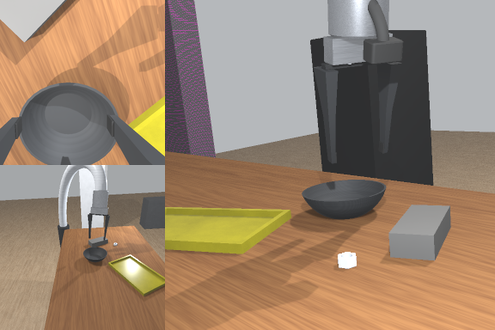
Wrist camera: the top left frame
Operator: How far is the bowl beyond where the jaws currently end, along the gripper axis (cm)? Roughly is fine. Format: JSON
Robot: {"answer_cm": 10}
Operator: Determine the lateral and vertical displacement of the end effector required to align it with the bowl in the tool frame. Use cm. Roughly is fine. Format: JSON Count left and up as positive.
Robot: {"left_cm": -1, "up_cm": -5}
